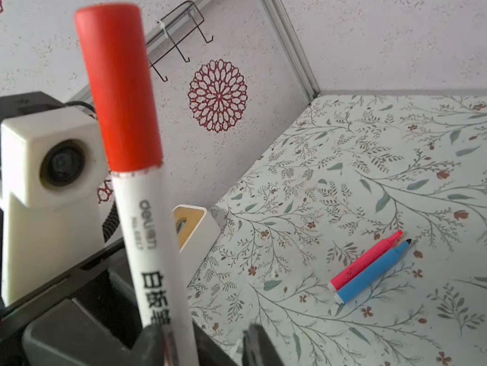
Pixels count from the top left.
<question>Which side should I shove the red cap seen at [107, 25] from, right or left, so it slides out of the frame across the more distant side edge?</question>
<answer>left</answer>
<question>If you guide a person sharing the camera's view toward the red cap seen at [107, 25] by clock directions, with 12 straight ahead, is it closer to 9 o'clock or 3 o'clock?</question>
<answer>9 o'clock</answer>
